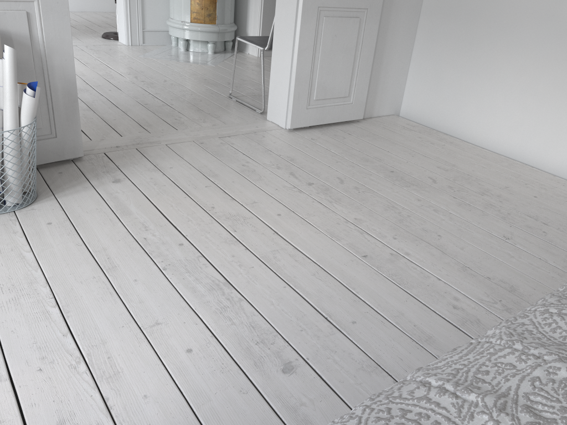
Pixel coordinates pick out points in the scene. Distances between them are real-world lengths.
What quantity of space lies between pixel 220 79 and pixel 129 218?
265 centimetres

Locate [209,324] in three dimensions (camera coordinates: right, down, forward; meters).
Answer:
(-0.23, 0.35, 1.50)

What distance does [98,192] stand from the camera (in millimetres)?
2225

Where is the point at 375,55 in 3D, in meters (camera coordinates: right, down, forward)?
(0.65, -1.10, 3.48)

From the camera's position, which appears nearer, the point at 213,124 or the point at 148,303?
the point at 148,303

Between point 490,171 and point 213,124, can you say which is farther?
point 213,124

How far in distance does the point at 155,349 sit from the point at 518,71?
9.16ft

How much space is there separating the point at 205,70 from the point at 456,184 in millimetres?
2862

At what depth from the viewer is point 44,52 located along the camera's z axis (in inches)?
85.9

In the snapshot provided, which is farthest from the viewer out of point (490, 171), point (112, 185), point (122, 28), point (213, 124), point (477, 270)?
point (122, 28)

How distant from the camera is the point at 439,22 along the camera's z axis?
3454 mm

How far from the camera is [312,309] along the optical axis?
162 cm

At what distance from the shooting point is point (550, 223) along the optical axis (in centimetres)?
236

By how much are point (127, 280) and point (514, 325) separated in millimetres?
1277

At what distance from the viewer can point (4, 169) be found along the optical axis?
197cm

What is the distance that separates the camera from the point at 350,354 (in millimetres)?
1442

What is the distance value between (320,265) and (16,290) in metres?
1.03

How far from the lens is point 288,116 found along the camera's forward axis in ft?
10.5

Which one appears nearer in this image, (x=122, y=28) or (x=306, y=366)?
(x=306, y=366)

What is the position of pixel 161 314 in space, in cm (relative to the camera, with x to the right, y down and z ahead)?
(-38, 32, 152)

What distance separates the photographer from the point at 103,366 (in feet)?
4.32

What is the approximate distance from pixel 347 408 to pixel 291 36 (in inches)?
93.4

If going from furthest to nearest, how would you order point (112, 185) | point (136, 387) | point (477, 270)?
point (112, 185) > point (477, 270) > point (136, 387)
